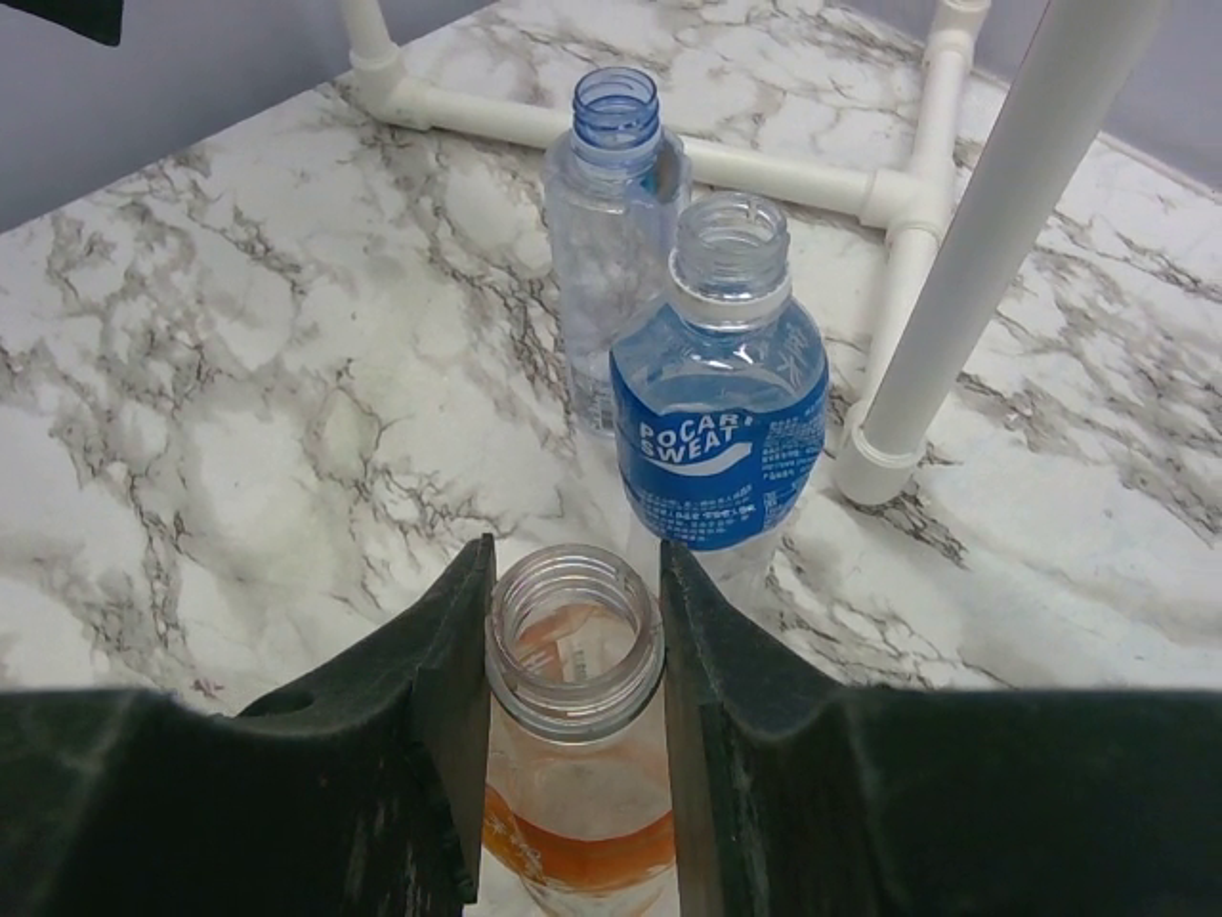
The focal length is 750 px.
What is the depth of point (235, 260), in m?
0.47
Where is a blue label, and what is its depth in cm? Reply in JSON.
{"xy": [715, 478], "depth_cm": 22.3}
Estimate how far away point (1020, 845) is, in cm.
3.0
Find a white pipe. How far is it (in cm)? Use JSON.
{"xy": [1089, 46], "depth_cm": 17.4}
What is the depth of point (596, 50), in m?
0.57
